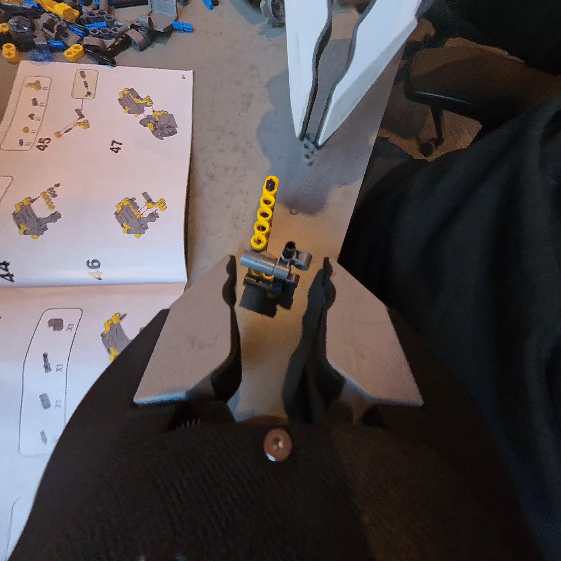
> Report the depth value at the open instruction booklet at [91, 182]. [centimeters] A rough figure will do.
roughly 15 centimeters
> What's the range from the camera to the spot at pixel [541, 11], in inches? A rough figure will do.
roughly 8 inches
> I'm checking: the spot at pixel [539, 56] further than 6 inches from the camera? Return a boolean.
true
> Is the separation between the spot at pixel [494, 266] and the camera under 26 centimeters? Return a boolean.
true
